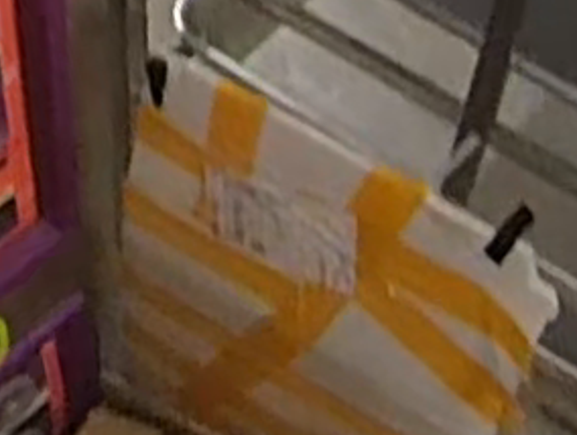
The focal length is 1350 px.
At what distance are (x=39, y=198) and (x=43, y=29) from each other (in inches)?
8.21

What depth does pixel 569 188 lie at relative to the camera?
1011 mm

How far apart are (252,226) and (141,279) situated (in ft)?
0.588

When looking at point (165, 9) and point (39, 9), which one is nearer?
point (39, 9)

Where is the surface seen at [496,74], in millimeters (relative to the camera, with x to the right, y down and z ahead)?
(129, -89, 837)

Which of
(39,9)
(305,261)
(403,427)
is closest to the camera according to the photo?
(39,9)

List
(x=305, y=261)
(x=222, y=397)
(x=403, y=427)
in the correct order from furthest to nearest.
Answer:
(x=222, y=397) → (x=403, y=427) → (x=305, y=261)

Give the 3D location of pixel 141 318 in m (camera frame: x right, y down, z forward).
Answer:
(-0.136, 0.093, 1.256)

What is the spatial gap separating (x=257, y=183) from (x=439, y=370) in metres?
0.204

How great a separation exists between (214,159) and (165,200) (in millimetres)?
84

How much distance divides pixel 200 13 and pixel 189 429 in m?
0.473

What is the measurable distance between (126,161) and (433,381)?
0.307 m

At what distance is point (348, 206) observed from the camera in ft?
3.273

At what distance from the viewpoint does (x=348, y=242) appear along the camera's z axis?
101.8 centimetres

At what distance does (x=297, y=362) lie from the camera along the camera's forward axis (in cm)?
117.8

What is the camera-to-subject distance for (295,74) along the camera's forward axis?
1.106 metres

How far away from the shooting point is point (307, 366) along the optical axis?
1.178 meters

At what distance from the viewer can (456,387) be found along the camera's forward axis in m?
1.059

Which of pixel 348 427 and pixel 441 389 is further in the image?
pixel 348 427

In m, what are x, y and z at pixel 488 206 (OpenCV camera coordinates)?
(0.153, -0.009, 1.037)

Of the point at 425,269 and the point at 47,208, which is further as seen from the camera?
the point at 47,208

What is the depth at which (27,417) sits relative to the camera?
1364 mm

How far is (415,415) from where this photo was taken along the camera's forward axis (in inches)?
44.65
